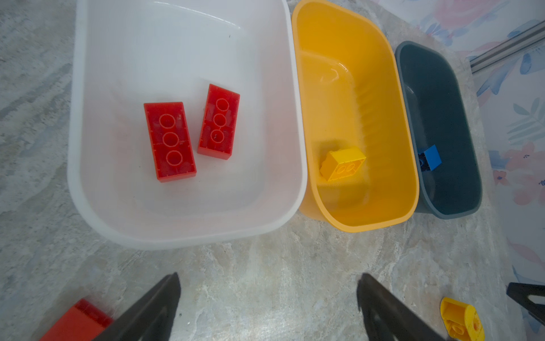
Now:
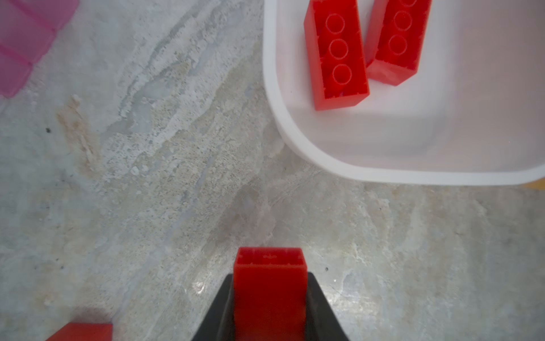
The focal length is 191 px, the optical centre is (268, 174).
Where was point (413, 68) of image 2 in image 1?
[228, 152]
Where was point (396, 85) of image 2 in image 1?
[226, 159]
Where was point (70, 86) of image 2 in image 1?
out of view
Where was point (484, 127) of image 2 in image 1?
[277, 188]
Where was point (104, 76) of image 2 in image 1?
out of view
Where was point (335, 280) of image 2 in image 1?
[188, 323]
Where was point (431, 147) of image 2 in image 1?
[255, 200]
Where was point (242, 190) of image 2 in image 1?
[87, 261]
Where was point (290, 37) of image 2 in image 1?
[137, 123]
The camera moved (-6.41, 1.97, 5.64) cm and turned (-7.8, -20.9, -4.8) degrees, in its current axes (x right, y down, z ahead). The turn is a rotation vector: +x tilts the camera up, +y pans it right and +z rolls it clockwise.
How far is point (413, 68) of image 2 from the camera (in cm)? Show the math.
Match in image 1: (228, 152)
Lens distortion: small, but non-square pixels can throw off triangulation
Depth ≈ 12.9 cm
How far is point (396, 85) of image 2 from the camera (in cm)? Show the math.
Match in image 1: (226, 159)
Lens distortion: small
Without the rotation = (226, 159) rotated by (7.8, 20.9, 4.8) degrees = (299, 132)
Parallax in x = 299 − 396 = -97 px
Pixels from centre = 299 − 268 = 31 px
Depth = (focal length × move right − pixels from centre × move ahead) ÷ parallax = (191 × (-6.41) − 31 × 5.64) ÷ (-97) = (-1224.31 − 174.84) ÷ (-97) = -1399.15 ÷ (-97) = 14.4 cm
